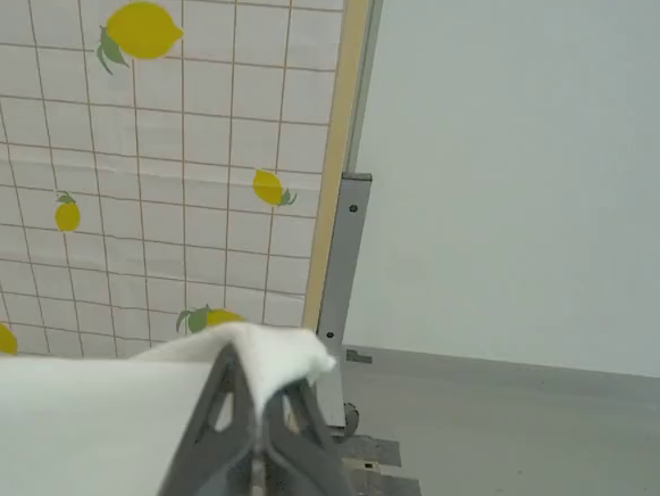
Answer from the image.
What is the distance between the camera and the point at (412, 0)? Roughly 71 centimeters.
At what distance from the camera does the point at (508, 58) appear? 75 centimeters.
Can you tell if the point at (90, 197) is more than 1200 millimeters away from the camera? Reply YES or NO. NO
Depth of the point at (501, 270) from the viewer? It's 90 centimeters away.
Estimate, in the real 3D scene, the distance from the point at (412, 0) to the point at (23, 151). 49 centimeters
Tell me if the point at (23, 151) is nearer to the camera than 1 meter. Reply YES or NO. YES
